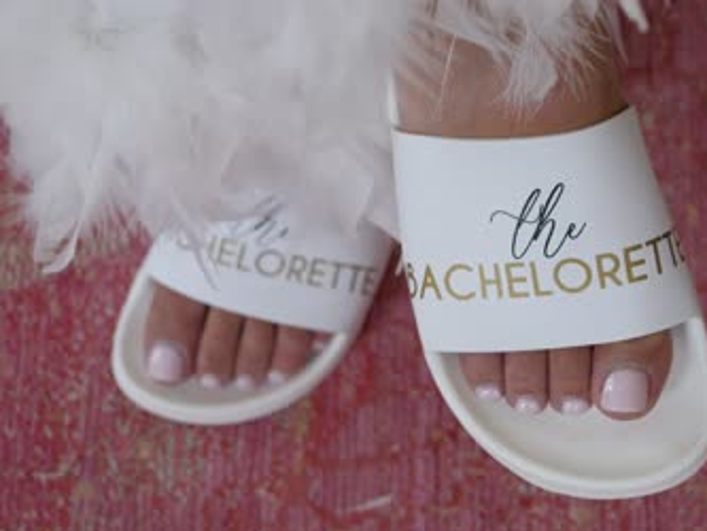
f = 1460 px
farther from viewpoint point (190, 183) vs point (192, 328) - Point (192, 328).
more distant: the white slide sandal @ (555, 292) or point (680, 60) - Point (680, 60).
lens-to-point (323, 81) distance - 0.496 m.
